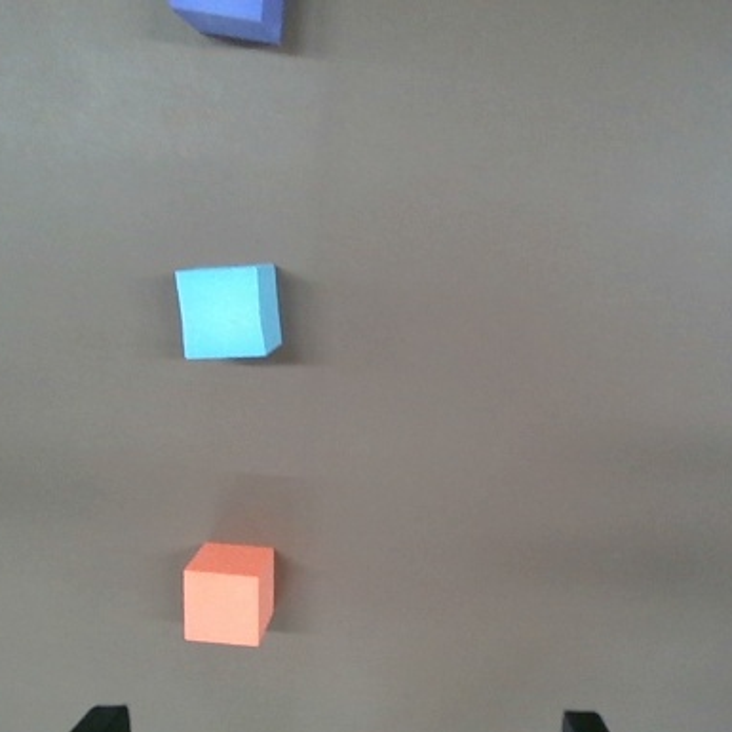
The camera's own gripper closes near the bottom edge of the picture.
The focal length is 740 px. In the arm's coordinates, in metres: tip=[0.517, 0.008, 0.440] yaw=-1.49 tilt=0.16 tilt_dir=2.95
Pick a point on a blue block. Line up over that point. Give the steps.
Blue block: pixel (227, 303)
Where the gripper would land: (407, 384)
Offset right in the image ≈ -0.124 m
Offset up in the image ≈ 0.068 m
Image right, in the arm's axes = (cos(yaw), sin(yaw)) = (cos(-1.49), sin(-1.49)) = (0.081, -0.997)
Image up, in the arm's axes = (-sin(yaw), cos(yaw)) = (0.997, 0.081)
Move = offset right * image right + offset up * image up = -0.124 * (0.081, -0.997) + 0.068 * (0.997, 0.081) = (0.058, 0.129) m
Goal = tip + move = (0.517, 0.008) + (0.058, 0.129) = (0.575, 0.137) m
Distance to move = sqrt(0.058^2 + 0.129^2) = 0.141 m
Lined up before moving (within 0.02 m)? 0.141 >= 0.02, so no
